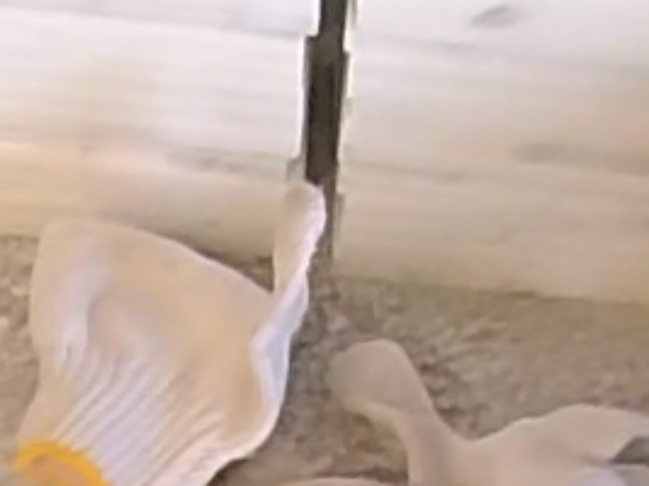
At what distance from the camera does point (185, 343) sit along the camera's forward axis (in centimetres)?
52.1

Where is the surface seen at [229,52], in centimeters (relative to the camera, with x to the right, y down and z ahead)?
(-3.4, -6.8, 54.8)

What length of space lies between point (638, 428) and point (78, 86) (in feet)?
0.776

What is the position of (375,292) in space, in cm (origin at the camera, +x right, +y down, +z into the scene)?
(2.0, 2.0, 61.0)

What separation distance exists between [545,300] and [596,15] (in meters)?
0.135

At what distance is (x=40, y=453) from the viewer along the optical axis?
1.622 ft

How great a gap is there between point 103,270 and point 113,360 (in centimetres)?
3.7

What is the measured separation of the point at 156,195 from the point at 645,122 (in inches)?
7.57

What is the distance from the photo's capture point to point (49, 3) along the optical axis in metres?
0.540

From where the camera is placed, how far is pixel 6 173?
608 millimetres

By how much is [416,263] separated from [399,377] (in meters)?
0.080

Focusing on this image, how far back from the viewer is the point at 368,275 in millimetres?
618

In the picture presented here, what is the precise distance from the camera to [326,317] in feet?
1.976

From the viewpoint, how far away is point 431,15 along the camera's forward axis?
537mm

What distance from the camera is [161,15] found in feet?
1.767

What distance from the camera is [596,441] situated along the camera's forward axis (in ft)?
1.675

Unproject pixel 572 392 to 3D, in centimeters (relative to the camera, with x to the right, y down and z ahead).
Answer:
(9.4, 5.7, 58.2)

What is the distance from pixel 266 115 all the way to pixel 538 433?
157 millimetres
